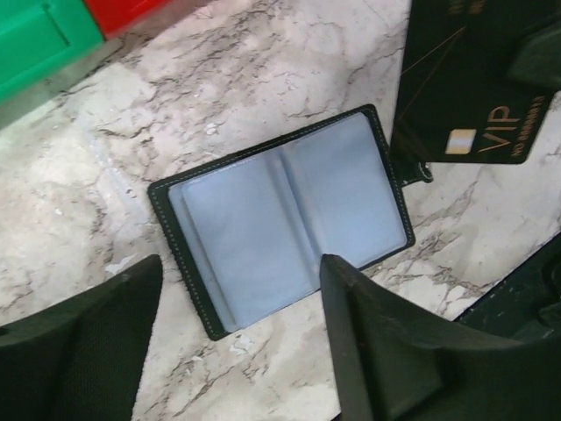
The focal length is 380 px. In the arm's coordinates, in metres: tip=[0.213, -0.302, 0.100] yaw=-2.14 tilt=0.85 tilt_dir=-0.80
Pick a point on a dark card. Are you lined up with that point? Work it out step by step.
Dark card: pixel (468, 113)
Going straight down, the gripper lands at: (211, 240)
Error right in the picture ≈ 0.079 m
Error up in the picture ≈ 0.056 m
Picture right, in the arm's axes = (cos(yaw), sin(yaw)) = (cos(-2.14), sin(-2.14)) = (-0.539, -0.842)
Picture up, in the arm's axes = (-sin(yaw), cos(yaw)) = (0.842, -0.539)
Move = error right · picture right + error up · picture up = 0.079 · (-0.539, -0.842) + 0.056 · (0.842, -0.539) = (0.005, -0.097) m
Target = tip + move = (0.213, -0.302) + (0.005, -0.097) = (0.218, -0.399) m
Distance to move = √(0.005² + (-0.097)²) = 0.097 m
Lined up (within 0.02 m)? 0.097 ≥ 0.02, so no
